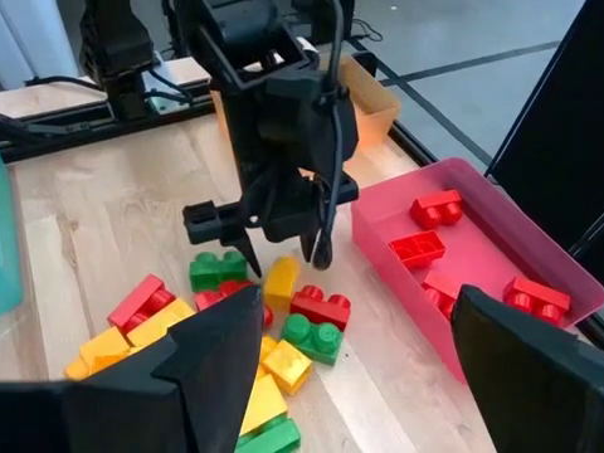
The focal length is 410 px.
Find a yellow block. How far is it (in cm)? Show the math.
Location: (283, 276)
Edge pixels: (272, 309), (287, 257)
Apparent size = √((287 - 272)² + (309 - 257)²) = 54 px
Actual size ≈ 6.2 cm
Distance = focal length × actual size / apparent size = 410 × 6.2 / 54 = 47.1 cm
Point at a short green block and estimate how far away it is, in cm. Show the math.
Location: (279, 428)
Edge pixels: (249, 433), (300, 433)
Apparent size = 300 - 249 = 51 px
Actual size ≈ 4.6 cm
Distance = focal length × actual size / apparent size = 410 × 4.6 / 51 = 37.0 cm
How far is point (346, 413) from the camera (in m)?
0.396
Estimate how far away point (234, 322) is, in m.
0.079
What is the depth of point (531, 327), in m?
0.079
